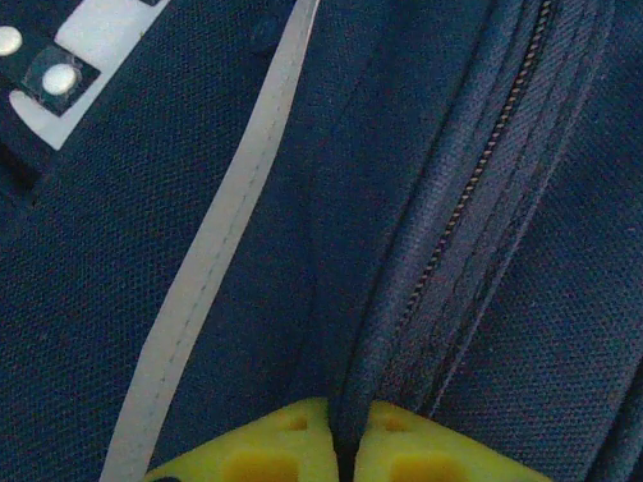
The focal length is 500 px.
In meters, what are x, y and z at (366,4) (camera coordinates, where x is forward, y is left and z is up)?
(0.107, -0.010, 0.051)

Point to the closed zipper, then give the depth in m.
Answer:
(480, 183), 0.079 m

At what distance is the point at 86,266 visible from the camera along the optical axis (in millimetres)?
131

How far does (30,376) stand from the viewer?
12.5cm

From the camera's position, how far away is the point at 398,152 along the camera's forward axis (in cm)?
8.4

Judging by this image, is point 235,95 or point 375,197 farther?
point 235,95

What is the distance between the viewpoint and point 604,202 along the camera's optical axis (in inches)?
3.54

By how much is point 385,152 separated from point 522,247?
3.1cm

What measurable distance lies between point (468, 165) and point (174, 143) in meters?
0.085

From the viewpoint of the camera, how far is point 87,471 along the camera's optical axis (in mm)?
114

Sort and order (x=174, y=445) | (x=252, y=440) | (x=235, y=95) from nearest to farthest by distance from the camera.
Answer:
(x=252, y=440) → (x=174, y=445) → (x=235, y=95)

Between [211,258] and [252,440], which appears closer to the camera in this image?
[252,440]

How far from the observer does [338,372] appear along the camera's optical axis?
8.0 centimetres

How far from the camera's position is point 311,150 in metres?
0.112

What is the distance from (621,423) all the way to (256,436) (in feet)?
0.200

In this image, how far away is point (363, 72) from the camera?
0.102 meters

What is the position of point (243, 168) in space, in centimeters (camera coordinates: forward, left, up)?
(12.1, 1.9, 1.8)
